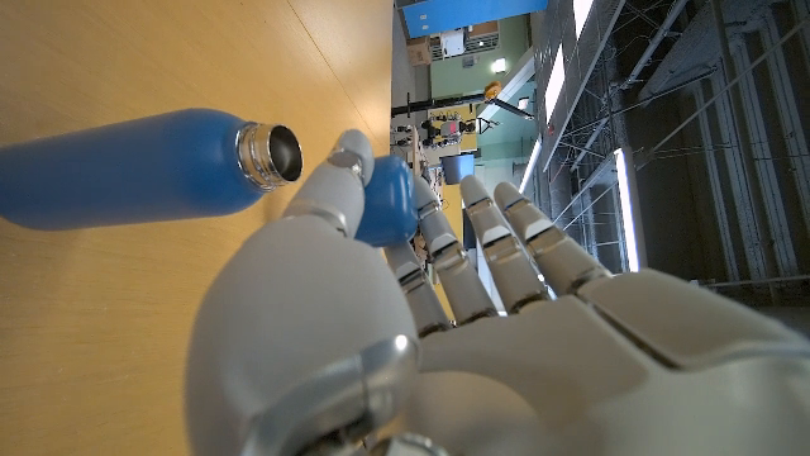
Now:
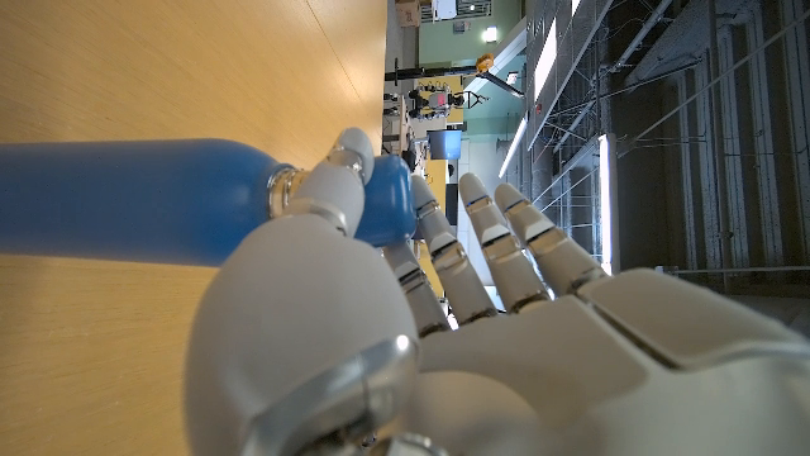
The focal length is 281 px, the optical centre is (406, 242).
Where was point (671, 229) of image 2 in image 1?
[705, 242]
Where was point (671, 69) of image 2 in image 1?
[685, 80]
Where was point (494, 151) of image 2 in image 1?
[510, 175]
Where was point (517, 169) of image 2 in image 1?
[534, 190]
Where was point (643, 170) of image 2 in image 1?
[667, 182]
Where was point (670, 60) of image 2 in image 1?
[682, 72]
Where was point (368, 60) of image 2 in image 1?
[373, 87]
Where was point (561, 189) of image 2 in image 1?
[582, 207]
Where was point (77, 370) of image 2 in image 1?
[94, 340]
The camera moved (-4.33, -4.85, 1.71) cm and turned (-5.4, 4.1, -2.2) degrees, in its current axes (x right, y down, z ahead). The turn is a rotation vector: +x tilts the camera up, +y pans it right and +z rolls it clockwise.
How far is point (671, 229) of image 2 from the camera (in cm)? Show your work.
Same point in image 1: (705, 242)
Lens distortion: small
With the camera's turn undone = (705, 242) rotated by (5.4, -4.1, 2.2) degrees = (666, 227)
Parallax in x = 666 - 671 = -5 px, too small to triangulate
Depth ≈ 377.3 cm
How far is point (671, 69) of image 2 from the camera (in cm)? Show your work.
Same point in image 1: (685, 80)
Lens distortion: small, but non-square pixels can throw off triangulation
Depth ≈ 373.4 cm
